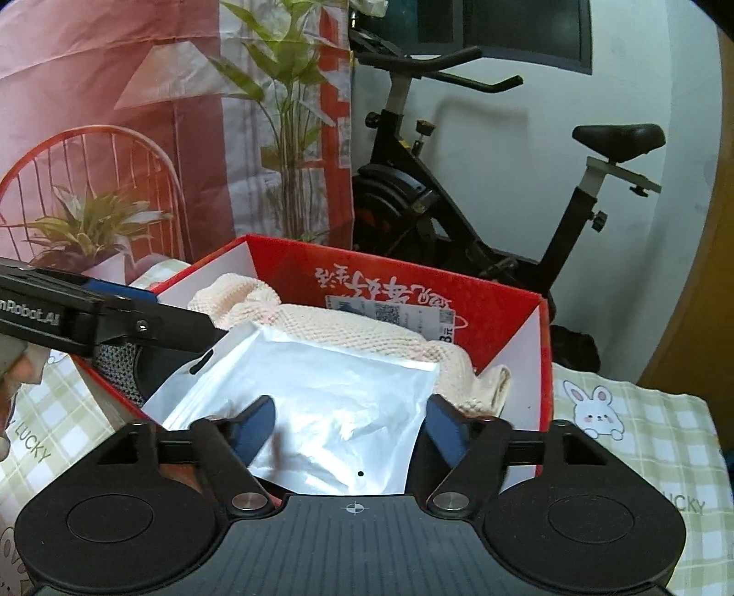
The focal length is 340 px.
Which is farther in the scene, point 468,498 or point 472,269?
point 472,269

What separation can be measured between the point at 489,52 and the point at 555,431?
4.502 feet

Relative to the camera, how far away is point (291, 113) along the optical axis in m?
0.694

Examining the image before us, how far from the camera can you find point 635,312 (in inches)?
30.54

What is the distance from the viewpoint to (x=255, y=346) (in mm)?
229

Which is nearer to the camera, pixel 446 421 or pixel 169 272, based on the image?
pixel 446 421

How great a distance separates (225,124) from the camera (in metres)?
0.587

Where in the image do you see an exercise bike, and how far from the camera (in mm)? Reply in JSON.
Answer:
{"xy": [446, 200], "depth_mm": 907}

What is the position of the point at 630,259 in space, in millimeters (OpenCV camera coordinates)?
(909, -198, 825)

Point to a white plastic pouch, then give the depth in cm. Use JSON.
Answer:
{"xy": [317, 394], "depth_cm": 16.4}

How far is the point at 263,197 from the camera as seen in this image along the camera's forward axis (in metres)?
0.746

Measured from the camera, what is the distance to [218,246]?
2.324 feet

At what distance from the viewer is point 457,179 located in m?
1.108

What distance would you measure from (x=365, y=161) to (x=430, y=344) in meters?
0.963

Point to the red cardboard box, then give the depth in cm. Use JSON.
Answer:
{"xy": [413, 280], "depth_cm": 29.4}

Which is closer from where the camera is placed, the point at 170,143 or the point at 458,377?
the point at 458,377

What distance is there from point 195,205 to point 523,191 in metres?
0.980

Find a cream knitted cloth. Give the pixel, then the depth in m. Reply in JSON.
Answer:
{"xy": [349, 328], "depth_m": 0.236}

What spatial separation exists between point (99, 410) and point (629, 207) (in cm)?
132.5

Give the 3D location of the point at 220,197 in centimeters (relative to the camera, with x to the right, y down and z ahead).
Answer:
(-27.7, -26.3, 66.1)

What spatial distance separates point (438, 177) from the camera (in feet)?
3.774
